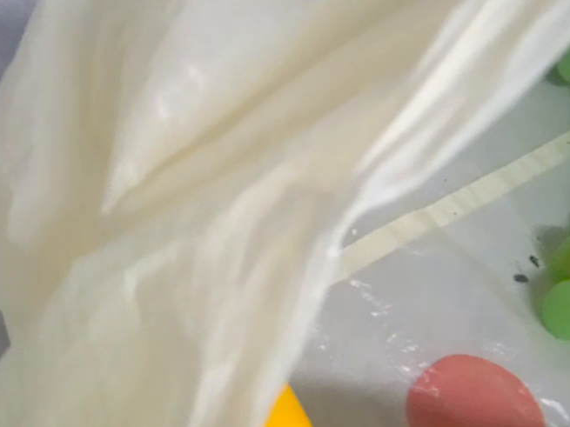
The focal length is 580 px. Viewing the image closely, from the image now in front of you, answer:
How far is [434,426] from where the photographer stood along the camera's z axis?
18.6 centimetres

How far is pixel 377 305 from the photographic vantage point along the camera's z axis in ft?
0.644

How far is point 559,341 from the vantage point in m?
0.224

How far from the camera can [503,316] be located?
0.714ft

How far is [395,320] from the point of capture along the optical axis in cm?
19.7

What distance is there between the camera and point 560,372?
21.8 cm

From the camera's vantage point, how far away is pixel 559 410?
0.210m
